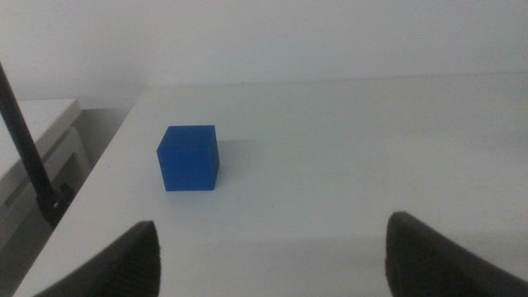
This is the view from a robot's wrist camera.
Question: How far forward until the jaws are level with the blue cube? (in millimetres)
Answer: About 239 mm.

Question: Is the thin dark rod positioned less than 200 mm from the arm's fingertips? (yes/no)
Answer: No

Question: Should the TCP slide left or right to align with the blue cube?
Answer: Left!

